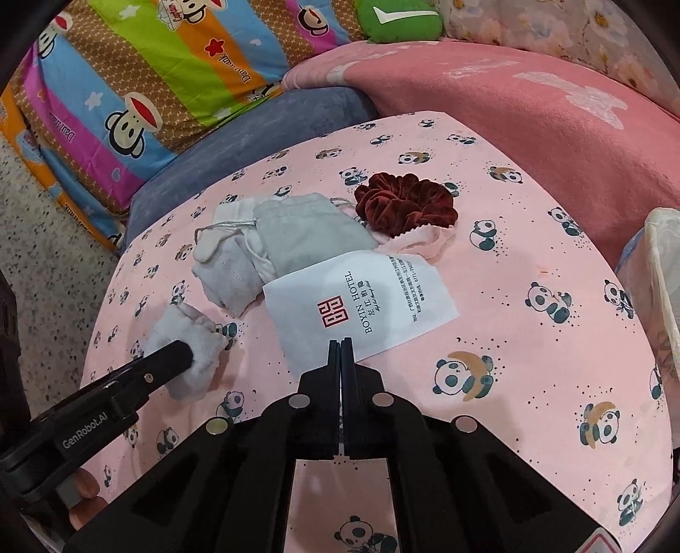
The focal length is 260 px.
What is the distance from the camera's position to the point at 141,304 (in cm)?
26.4

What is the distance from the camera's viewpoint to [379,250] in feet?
0.538

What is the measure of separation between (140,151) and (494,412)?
970mm

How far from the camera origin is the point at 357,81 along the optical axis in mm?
501

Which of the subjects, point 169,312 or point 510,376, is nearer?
point 510,376

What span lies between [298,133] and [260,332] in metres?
0.518

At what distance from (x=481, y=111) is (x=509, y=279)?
0.338 metres

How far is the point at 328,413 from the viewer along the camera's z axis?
76mm

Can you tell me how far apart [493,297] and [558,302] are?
0.048 meters

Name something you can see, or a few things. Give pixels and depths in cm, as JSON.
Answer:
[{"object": "white paper hotel bag", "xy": [361, 298], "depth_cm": 15.1}, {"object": "sock", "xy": [187, 336], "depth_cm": 13.9}, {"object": "dark red scrunchie", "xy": [403, 204], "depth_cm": 17.2}]

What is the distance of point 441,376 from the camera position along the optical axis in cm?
13.2

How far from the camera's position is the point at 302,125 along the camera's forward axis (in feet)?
1.728

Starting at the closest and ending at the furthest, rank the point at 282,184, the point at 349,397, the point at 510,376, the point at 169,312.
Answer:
1. the point at 349,397
2. the point at 510,376
3. the point at 169,312
4. the point at 282,184

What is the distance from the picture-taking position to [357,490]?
0.359ft

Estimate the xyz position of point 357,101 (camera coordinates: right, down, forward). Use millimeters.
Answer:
(40, -471, 550)

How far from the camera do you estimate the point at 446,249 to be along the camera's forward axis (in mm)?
176

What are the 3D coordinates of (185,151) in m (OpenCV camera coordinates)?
(-0.519, -0.448, 0.678)

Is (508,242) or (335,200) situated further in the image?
(335,200)
